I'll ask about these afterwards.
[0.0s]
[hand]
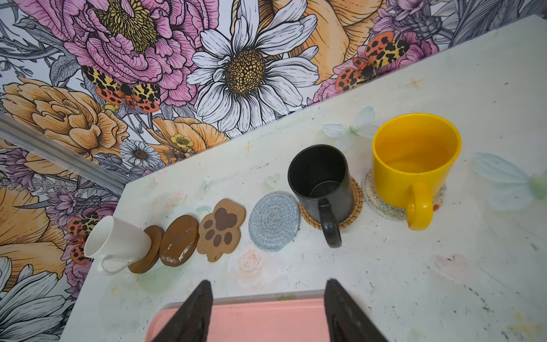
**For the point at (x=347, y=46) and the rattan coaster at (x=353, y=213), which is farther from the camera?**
The point at (x=347, y=46)

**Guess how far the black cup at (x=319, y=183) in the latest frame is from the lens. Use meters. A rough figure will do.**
0.34 m

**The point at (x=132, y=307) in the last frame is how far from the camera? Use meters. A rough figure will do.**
0.42 m

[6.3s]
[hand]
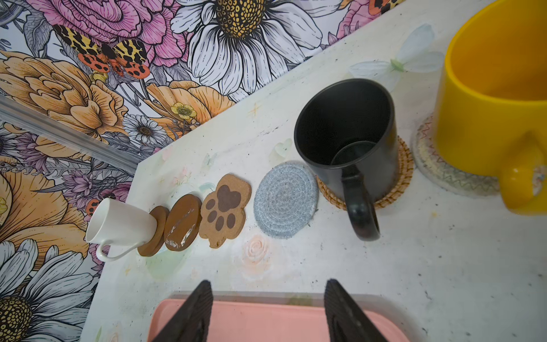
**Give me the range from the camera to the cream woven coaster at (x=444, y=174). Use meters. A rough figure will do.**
0.19 m

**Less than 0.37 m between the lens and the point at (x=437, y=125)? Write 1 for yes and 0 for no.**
1

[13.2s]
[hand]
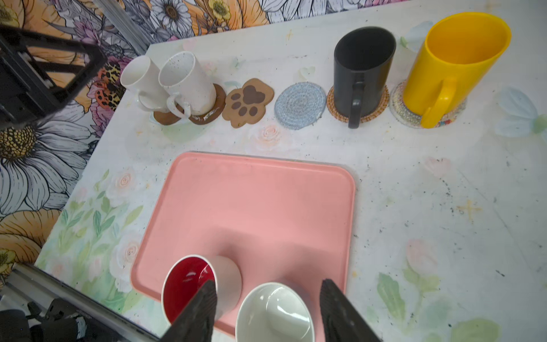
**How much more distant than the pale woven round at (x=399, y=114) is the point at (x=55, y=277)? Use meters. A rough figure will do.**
0.12 m

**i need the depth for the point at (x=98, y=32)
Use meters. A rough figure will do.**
0.60 m

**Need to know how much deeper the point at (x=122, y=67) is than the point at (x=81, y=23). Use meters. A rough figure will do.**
0.11 m

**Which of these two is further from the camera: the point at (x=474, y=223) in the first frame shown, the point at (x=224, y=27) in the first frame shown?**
The point at (x=224, y=27) in the first frame shown

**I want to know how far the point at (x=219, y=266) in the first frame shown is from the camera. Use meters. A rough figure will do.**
0.37 m

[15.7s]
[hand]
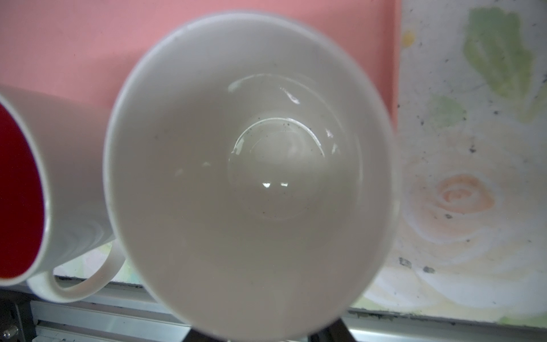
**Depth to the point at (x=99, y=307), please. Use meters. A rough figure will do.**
0.20 m

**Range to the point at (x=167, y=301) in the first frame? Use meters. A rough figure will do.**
0.39 m

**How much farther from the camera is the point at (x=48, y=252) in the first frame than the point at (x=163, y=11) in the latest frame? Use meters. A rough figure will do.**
0.40 m

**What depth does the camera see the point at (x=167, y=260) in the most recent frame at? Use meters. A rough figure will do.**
0.07 m

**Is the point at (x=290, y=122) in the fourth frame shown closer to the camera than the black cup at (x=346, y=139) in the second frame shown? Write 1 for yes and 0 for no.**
1

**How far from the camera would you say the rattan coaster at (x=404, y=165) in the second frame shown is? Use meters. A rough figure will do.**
0.21 m

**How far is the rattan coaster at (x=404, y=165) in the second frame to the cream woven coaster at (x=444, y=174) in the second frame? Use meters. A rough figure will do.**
0.03 m

